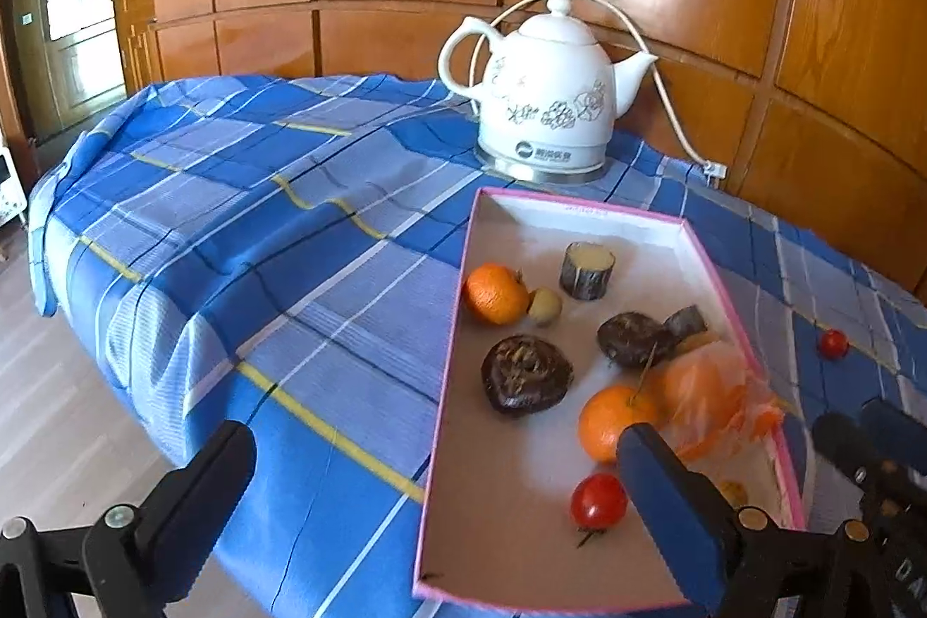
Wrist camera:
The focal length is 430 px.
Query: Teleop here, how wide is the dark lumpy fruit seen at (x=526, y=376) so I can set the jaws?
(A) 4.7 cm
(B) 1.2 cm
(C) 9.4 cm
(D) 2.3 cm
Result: A
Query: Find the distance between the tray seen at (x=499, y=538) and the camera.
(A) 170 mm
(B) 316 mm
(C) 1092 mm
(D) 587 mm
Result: A
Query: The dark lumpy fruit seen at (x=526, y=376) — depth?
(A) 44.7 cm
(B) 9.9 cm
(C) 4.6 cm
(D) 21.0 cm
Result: D
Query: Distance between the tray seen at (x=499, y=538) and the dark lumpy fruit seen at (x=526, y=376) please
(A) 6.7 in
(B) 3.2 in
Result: B
